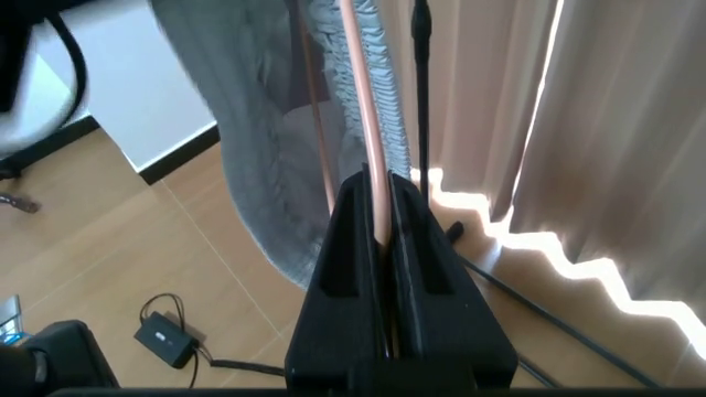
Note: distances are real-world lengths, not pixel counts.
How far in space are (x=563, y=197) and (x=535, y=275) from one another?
0.240 meters

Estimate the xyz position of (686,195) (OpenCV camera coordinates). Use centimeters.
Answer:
(67.0, -0.8, 71.0)

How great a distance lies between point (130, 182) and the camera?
170.5cm

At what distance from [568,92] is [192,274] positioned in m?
1.274

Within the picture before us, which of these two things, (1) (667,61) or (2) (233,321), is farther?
(2) (233,321)

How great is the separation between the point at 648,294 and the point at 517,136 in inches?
20.82

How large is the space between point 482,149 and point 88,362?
3.135 ft

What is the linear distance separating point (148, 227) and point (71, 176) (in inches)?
28.95

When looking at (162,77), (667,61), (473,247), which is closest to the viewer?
(667,61)

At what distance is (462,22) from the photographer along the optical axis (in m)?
0.764

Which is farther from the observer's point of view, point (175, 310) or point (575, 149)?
point (175, 310)

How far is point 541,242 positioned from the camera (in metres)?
1.055

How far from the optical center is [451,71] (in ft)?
2.903

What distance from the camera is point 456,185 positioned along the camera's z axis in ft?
3.947

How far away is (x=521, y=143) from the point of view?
2.921ft

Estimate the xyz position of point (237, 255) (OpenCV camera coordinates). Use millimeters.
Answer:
(-415, 203, 1308)

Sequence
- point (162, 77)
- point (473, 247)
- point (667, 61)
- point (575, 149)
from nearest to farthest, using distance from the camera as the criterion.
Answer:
point (667, 61) < point (575, 149) < point (473, 247) < point (162, 77)

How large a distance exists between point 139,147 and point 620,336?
1.917m

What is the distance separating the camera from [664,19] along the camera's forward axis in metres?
0.544

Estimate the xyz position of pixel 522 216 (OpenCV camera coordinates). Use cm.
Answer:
(50.7, 5.1, 106.3)

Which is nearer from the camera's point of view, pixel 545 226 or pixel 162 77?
pixel 545 226

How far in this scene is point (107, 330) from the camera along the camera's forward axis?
1.242m

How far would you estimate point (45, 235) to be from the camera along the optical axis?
1.619 m
